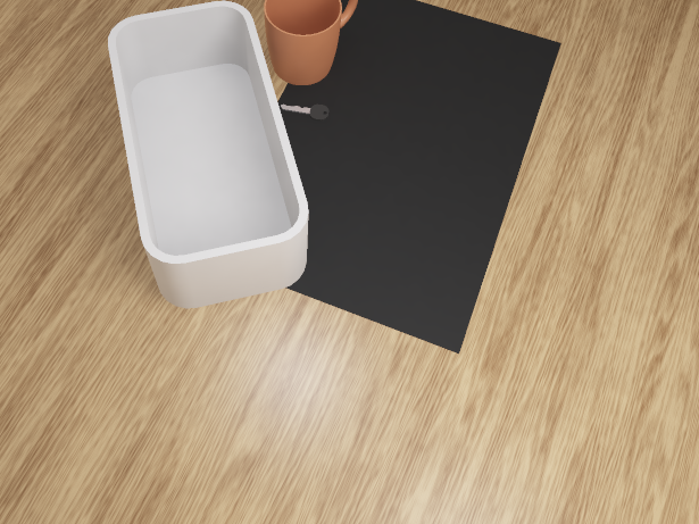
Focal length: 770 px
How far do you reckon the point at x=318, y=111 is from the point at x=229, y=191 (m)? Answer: 0.14
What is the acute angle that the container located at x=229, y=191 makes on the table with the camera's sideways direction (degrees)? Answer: 74
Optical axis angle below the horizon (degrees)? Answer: 63
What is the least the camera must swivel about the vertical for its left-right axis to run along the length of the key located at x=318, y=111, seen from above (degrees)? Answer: 10
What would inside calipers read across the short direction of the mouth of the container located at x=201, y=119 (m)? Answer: 0.13
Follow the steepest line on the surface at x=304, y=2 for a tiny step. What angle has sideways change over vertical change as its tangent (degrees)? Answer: 2
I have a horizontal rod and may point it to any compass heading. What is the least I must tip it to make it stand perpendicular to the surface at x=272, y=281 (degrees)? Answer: 0
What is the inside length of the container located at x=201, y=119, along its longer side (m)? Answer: 0.27
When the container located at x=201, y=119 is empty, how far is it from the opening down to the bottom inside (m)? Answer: 0.09
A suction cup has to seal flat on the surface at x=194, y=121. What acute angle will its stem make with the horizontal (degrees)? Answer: 90
